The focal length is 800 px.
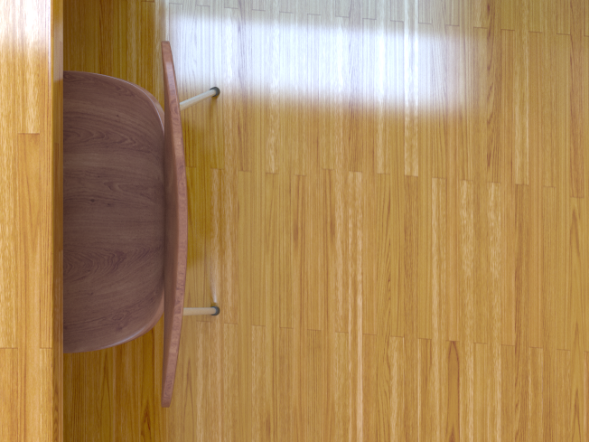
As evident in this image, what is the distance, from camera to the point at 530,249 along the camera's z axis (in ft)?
5.02

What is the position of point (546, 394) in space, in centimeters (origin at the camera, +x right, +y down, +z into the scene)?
(47, 32, 155)

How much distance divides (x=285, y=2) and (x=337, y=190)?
14.4 inches

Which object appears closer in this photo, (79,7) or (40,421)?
(40,421)

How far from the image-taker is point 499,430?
5.09 feet

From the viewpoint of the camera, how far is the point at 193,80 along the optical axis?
1.48m

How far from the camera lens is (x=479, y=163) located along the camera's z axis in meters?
1.52

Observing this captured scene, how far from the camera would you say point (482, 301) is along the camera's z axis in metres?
1.53

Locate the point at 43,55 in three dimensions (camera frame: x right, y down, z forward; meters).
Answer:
(-0.28, -0.19, 0.88)

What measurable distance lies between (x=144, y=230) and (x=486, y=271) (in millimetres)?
705

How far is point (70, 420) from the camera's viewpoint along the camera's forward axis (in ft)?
4.97

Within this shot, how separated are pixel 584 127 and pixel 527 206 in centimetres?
18

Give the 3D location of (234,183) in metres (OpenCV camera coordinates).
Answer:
(-0.11, -0.07, 1.50)

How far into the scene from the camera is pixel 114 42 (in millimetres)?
1473

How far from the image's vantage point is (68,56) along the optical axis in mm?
1471

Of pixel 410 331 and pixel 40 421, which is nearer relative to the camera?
pixel 40 421

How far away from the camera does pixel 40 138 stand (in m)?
0.88

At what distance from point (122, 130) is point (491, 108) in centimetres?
74

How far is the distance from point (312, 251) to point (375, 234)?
0.12m

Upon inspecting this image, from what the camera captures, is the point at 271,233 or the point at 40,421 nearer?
the point at 40,421

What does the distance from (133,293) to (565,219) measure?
2.78 feet
